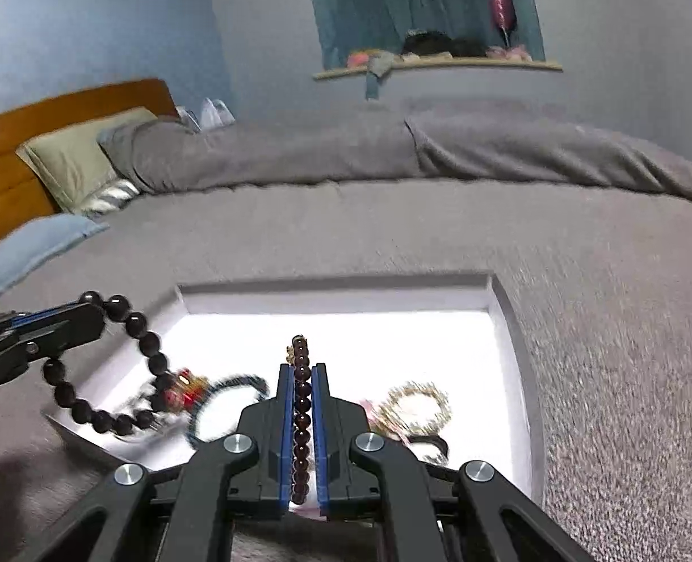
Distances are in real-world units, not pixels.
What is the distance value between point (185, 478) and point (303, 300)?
233 millimetres

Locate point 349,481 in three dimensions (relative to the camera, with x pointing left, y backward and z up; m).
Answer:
(-0.002, -0.071, -0.045)

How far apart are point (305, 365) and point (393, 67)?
227.0 centimetres

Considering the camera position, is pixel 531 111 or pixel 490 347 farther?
pixel 531 111

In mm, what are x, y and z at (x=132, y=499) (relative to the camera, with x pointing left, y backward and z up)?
(42, -51, -45)

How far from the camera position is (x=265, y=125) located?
3.466ft

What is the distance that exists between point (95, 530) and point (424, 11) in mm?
2986

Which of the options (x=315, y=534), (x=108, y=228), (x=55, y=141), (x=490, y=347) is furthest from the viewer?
(x=55, y=141)

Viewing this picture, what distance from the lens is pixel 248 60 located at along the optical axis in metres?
2.063

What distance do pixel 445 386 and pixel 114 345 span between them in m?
0.257

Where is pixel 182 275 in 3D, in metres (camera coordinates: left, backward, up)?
(0.216, -0.430, 0.009)

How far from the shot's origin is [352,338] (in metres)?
0.260

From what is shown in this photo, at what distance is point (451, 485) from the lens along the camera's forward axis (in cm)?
7.1

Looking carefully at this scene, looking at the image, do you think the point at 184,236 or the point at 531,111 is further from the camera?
the point at 531,111

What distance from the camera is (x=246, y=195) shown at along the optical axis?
75.2 centimetres

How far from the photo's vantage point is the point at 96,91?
115.5 centimetres

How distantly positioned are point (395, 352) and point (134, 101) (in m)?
1.835

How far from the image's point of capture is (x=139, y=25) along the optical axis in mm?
1341

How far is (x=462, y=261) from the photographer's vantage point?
1.129 ft

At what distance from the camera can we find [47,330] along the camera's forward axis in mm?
113

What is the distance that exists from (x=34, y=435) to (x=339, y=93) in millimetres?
2341

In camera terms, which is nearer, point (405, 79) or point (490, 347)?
point (490, 347)

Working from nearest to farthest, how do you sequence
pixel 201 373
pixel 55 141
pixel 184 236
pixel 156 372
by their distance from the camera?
pixel 156 372, pixel 201 373, pixel 184 236, pixel 55 141
